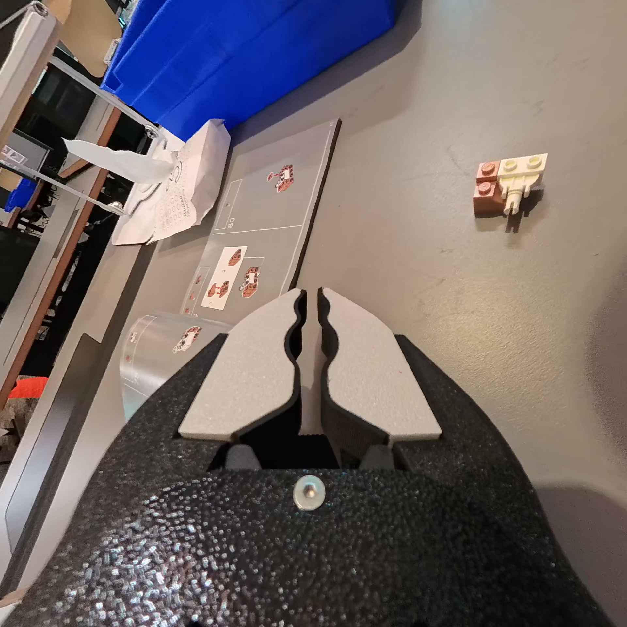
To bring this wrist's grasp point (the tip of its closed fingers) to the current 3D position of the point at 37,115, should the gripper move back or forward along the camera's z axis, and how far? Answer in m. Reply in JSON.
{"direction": "forward", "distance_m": 1.472}

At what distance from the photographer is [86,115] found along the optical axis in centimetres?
173.5

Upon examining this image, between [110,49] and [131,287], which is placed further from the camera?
[110,49]

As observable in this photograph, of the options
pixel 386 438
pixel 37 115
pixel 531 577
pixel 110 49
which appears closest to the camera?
pixel 531 577

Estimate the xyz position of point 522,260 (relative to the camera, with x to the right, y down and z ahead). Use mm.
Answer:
(92, -23, 116)

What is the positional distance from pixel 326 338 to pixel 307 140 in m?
0.195

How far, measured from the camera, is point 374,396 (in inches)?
2.83

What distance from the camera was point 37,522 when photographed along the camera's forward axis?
29.5cm

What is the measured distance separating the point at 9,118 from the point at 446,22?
0.472 metres

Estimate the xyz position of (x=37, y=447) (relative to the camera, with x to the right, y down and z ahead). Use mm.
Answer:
(-377, 183, 360)

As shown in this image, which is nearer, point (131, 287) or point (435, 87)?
point (435, 87)

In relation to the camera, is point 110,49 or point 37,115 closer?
point 110,49

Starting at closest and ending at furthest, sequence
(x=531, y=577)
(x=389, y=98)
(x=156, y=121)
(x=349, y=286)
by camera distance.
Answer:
(x=531, y=577) → (x=349, y=286) → (x=389, y=98) → (x=156, y=121)

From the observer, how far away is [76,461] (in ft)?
0.940

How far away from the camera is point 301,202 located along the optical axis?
0.666 ft

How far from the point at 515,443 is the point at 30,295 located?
1.931 metres

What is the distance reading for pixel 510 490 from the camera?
0.053 m

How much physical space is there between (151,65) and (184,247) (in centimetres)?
16.5

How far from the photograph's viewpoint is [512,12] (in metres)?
0.153

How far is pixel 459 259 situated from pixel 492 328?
3.7cm

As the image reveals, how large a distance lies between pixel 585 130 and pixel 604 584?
0.171 metres

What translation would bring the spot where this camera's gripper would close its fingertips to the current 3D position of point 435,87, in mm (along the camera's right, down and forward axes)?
(79, -134, 26)

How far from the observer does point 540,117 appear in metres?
0.129

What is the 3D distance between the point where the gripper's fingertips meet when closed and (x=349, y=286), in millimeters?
30

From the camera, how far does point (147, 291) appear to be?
0.312 m

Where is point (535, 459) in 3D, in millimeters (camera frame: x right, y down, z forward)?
(81, 53, 96)

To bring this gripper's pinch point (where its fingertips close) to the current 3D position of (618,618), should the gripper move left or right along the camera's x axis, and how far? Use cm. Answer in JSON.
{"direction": "right", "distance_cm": 9.0}
